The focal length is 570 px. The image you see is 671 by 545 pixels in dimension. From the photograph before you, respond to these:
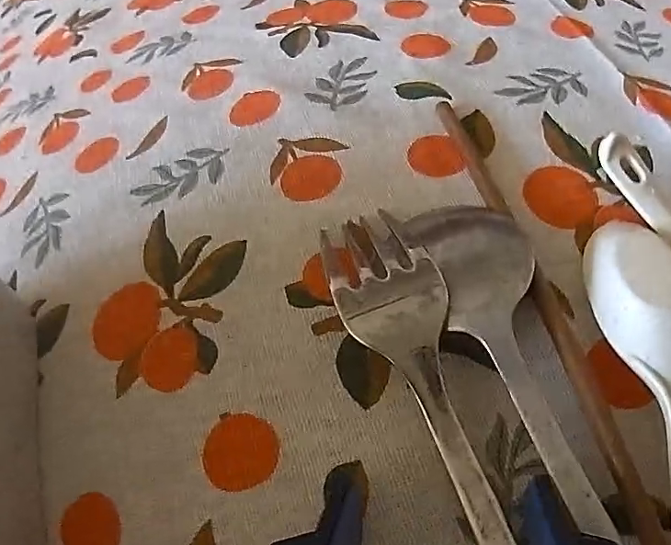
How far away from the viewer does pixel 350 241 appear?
16.2 cm

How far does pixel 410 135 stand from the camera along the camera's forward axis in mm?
194

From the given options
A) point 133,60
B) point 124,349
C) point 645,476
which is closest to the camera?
point 645,476

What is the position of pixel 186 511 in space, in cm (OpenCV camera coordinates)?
(-4.0, 5.8, 13.0)

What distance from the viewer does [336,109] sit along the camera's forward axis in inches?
8.20

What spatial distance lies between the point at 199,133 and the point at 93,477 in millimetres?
132

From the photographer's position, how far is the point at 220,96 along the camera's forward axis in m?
0.227

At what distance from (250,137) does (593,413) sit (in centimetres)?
15.2

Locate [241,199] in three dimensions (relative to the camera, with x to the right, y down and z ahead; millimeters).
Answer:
(-32, -25, 188)

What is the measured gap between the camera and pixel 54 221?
0.203m

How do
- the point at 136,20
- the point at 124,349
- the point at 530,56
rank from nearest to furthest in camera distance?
the point at 124,349, the point at 530,56, the point at 136,20

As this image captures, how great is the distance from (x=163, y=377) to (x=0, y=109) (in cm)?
22.8

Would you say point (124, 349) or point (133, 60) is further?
point (133, 60)

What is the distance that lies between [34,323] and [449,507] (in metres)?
0.144

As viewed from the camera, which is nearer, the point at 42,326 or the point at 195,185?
the point at 42,326

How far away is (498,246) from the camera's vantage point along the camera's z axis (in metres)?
0.146

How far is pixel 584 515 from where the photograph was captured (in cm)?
10.4

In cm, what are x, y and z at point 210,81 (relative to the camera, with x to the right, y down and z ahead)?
(-5.7, -8.4, 23.6)

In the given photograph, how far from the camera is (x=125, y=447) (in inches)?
5.63

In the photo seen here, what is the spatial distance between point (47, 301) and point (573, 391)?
0.169 m

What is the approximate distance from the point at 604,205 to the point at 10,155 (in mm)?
260

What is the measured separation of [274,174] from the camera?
0.193 metres

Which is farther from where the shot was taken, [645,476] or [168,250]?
[168,250]
